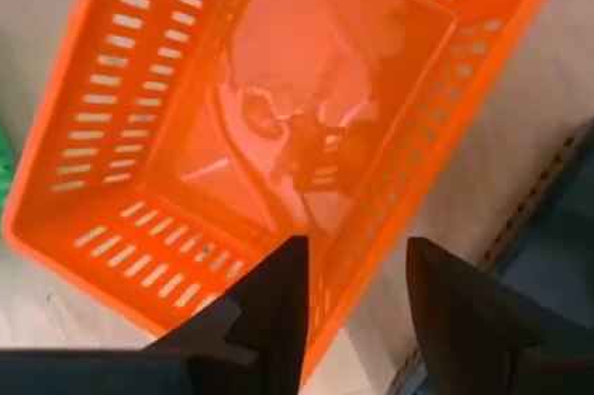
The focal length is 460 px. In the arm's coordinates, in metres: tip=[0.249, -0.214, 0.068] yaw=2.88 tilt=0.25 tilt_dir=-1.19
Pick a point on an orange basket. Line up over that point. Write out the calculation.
Orange basket: pixel (352, 281)
Going straight down, the gripper lands at: (368, 228)
Error right in the picture ≈ -0.004 m
Error up in the picture ≈ -0.015 m
Picture right, in the arm's axes = (cos(yaw), sin(yaw)) = (cos(2.88), sin(2.88)) = (-0.966, 0.259)
Picture up, in the arm's axes = (-sin(yaw), cos(yaw)) = (-0.259, -0.966)
Move = error right × picture right + error up × picture up = -0.004 × (-0.966, 0.259) + (-0.015) × (-0.259, -0.966) = (0.008, 0.013) m
New position = tip + move = (0.249, -0.214) + (0.008, 0.013) = (0.257, -0.201) m
Length of the move = √(0.008² + 0.013²) = 0.015 m
Already lined up (within 0.02 m)? 0.015 < 0.02, so yes
